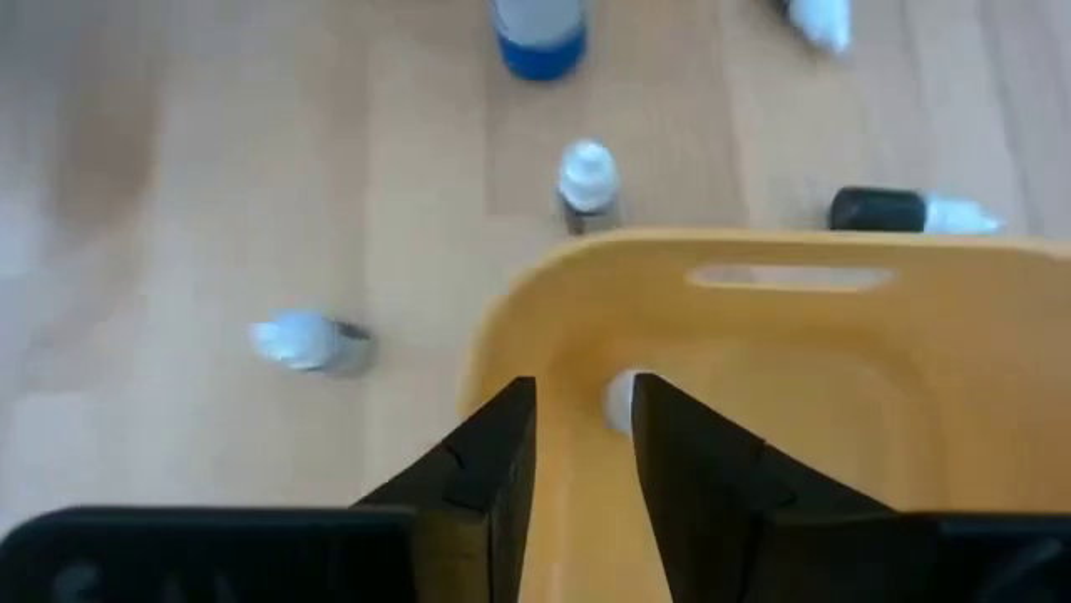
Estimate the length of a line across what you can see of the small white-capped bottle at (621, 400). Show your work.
Actual span ~ 2.1 cm
Edge pixels: (615, 430), (628, 369)
Span in the image = sqrt((628 - 615)**2 + (430 - 369)**2) = 62 px
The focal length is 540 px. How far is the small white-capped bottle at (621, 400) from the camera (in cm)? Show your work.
Distance from the camera = focal length * actual span / span in the image = 540 * 2.1 / 62 = 18.3 cm
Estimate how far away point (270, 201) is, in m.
0.219
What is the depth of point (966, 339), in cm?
14.2
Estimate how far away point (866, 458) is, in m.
0.171
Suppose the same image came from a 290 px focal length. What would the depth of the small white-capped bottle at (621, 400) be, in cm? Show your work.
Distance from the camera = focal length * actual span / span in the image = 290 * 2.1 / 62 = 9.8 cm
